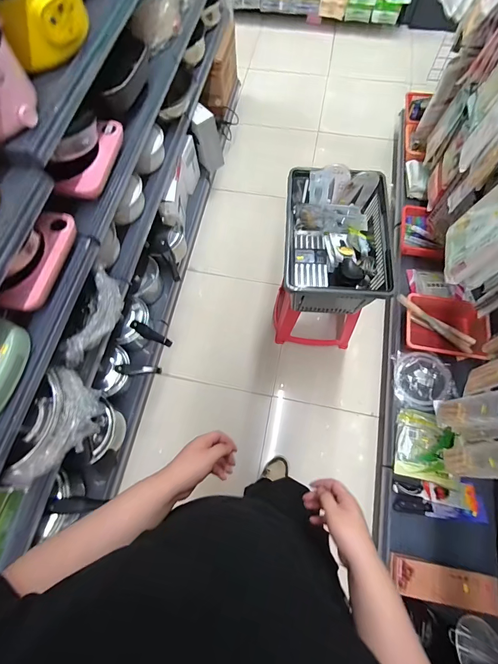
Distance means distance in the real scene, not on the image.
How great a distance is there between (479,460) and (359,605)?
2.459 ft

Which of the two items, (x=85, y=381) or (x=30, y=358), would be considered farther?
(x=85, y=381)

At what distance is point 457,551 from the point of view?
3.866 ft

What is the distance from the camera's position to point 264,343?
1.747 m

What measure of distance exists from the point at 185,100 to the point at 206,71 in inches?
17.20

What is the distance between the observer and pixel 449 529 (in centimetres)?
120.4

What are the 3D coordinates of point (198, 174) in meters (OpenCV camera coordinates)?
(-0.284, -0.883, 1.794)

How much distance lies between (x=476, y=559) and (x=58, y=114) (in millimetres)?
1888

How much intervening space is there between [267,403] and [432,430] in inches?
27.75

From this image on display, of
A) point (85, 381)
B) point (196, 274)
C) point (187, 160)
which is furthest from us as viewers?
point (196, 274)

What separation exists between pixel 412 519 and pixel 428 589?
0.674ft

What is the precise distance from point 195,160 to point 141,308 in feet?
2.983

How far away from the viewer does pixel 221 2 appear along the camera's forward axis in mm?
1748

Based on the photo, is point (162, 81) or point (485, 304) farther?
point (162, 81)

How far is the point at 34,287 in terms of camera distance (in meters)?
0.840

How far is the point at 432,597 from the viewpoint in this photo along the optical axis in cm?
107.6

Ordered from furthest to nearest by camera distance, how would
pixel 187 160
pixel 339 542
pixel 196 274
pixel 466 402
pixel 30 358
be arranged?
pixel 196 274 → pixel 187 160 → pixel 466 402 → pixel 30 358 → pixel 339 542

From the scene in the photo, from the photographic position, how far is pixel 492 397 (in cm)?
88.1

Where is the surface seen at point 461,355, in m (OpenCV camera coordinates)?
(0.942, 0.104, 1.421)

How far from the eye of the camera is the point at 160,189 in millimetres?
1410

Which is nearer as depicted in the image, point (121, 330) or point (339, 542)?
point (339, 542)

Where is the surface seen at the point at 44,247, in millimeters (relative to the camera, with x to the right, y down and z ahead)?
(-556, -229, 870)

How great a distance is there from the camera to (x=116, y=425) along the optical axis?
124.2 cm
